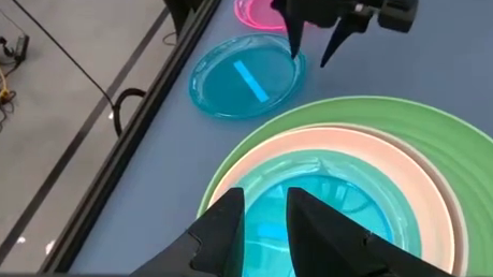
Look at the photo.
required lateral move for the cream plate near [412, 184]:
right
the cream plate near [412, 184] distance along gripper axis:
147 millimetres
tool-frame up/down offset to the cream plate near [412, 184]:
down by 62 millimetres
